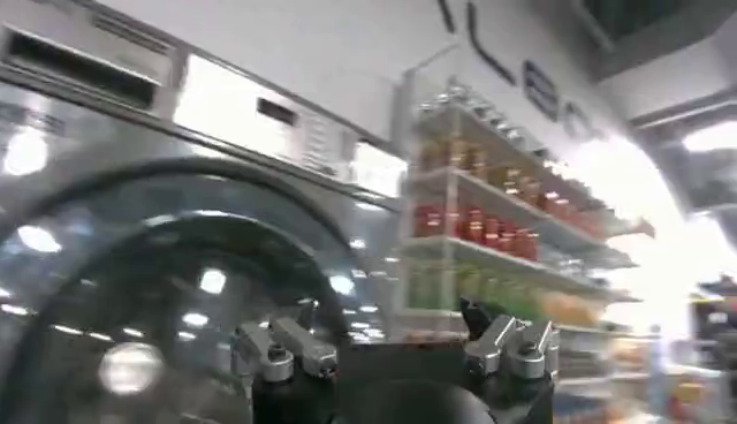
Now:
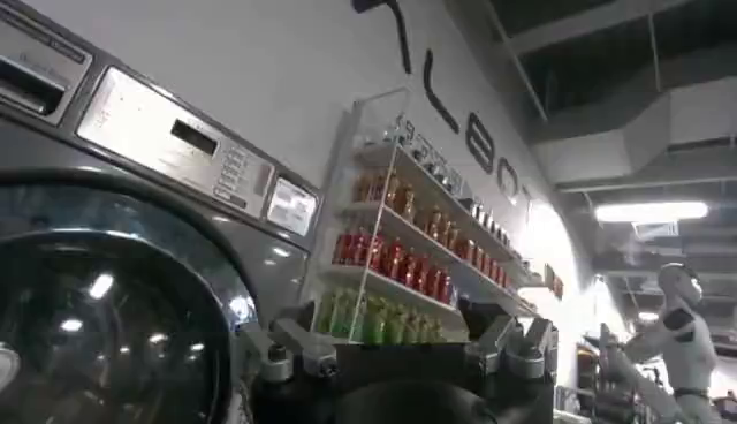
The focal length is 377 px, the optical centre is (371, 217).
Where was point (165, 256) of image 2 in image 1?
[273, 234]
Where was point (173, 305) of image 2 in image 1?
[285, 282]
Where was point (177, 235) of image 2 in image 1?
[277, 213]
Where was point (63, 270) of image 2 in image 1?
[186, 257]
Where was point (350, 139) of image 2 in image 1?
[407, 111]
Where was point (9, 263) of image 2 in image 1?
[143, 255]
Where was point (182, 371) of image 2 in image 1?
hidden
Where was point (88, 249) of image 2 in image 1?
[203, 235]
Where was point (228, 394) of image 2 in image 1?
hidden
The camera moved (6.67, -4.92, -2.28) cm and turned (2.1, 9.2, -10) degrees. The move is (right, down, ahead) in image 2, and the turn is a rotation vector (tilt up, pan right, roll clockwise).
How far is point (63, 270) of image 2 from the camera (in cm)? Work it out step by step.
Same point in image 1: (186, 257)
Lens distortion: small
Corrected for the turn = (186, 257) rotated by (-2.1, -9.2, 10) degrees = (97, 234)
Parallax in y = 234 − 270 = -36 px
Pixels from centre = 234 − 217 = 17 px
Depth = (focal length × move down − pixels from centre × move ahead) ÷ parallax = (377 × (-4.92) − 17 × (-2.28)) ÷ (-36) = (-1854.84 − (-38.76)) ÷ (-36) = -1816.08 ÷ (-36) = 50.4 cm
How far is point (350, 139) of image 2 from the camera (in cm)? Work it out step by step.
Same point in image 1: (407, 111)
Lens distortion: small
Corrected for the turn = (407, 111) rotated by (-2.1, -9.2, 10) degrees = (363, 129)
Parallax in x = 363 − 350 = 13 px
Pixels from centre = 363 − 371 = -8 px
Depth = (focal length × move right − pixels from centre × move ahead) ÷ parallax = (377 × 6.67 − (-8) × (-2.28)) ÷ 13 = (2514.59 − 18.24) ÷ 13 = 2496.35 ÷ 13 = 192.0 cm
